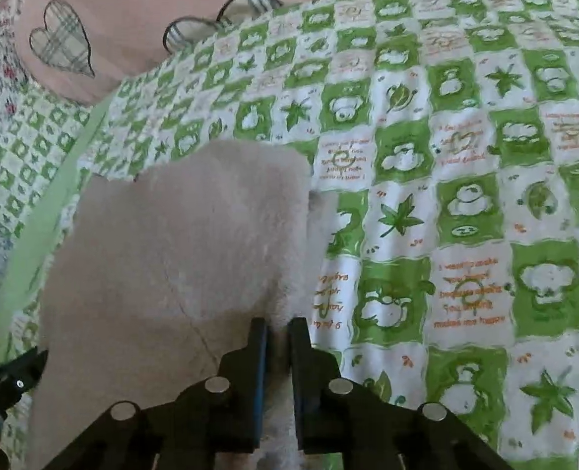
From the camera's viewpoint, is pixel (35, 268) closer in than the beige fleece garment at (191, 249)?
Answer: nope
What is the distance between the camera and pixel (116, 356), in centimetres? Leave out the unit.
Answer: 13.5
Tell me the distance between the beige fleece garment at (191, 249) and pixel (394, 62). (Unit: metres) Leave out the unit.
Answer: 0.203
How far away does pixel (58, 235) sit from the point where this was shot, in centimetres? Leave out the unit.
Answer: 36.4
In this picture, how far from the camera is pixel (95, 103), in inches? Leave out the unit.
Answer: 21.0
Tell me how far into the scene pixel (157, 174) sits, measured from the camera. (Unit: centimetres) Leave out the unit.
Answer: 19.1
